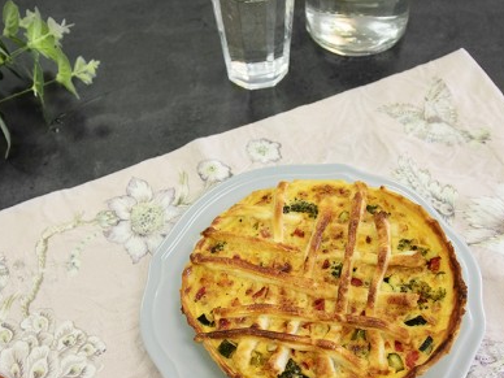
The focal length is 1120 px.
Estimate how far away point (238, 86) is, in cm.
112.8
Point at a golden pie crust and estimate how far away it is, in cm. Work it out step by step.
Location: (324, 294)
Edges: (181, 294), (464, 291)
Apparent span = √((464 - 181)² + (294 - 291)²) = 283 px
Real span ≈ 22.1 cm
Depth = focal length × real span / apparent span = 1120 × 22.1 / 283 = 87.5 cm
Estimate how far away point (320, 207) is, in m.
0.922
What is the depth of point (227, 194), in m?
0.986
